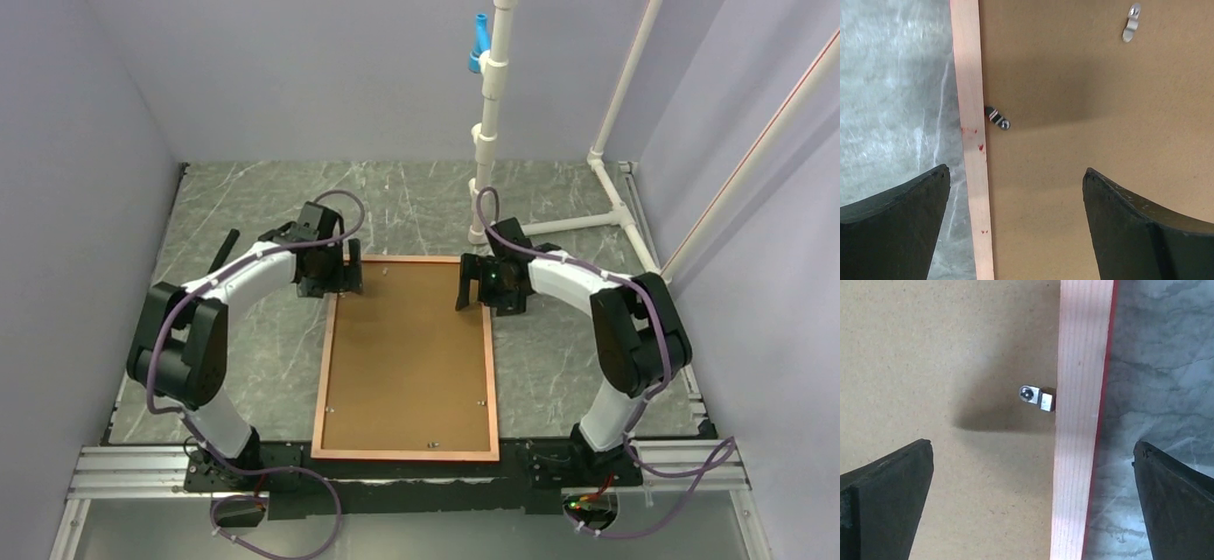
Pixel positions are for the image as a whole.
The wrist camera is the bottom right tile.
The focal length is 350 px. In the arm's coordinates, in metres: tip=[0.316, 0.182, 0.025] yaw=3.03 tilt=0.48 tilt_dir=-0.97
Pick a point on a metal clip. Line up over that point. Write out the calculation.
Metal clip: pixel (1038, 398)
Where the gripper would land: (1040, 435)
Gap right in the image ≈ -0.001 m
Gap up in the image ≈ 0.019 m
Image right, in the arm's axes = (cos(yaw), sin(yaw)) = (cos(3.03), sin(3.03)) = (-0.994, 0.111)
Image up, in the arm's axes = (-sin(yaw), cos(yaw)) = (-0.111, -0.994)
Move = gap right × image right + gap up × image up = -0.001 × (-0.994, 0.111) + 0.019 × (-0.111, -0.994) = (-0.001, -0.019) m
New position = tip + move = (0.316, 0.182) + (-0.001, -0.019) = (0.315, 0.163) m
Length of the move = √((-0.001)² + (-0.019)²) = 0.019 m
Lined up before the move (within 0.02 m)? 0.019 < 0.02, so yes
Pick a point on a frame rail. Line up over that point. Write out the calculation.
Frame rail: pixel (1084, 375)
Where the gripper would land: (1040, 435)
Gap right in the image ≈ 0.019 m
Gap up in the image ≈ 0.033 m
Image right, in the arm's axes = (cos(yaw), sin(yaw)) = (cos(3.03), sin(3.03)) = (-0.994, 0.111)
Image up, in the arm's axes = (-sin(yaw), cos(yaw)) = (-0.111, -0.994)
Move = gap right × image right + gap up × image up = 0.019 × (-0.994, 0.111) + 0.033 × (-0.111, -0.994) = (-0.023, -0.031) m
New position = tip + move = (0.316, 0.182) + (-0.023, -0.031) = (0.293, 0.151) m
Length of the move = √((-0.023)² + (-0.031)²) = 0.039 m
Lined up before the move (within 0.02 m)? 0.039 ≥ 0.02, so no
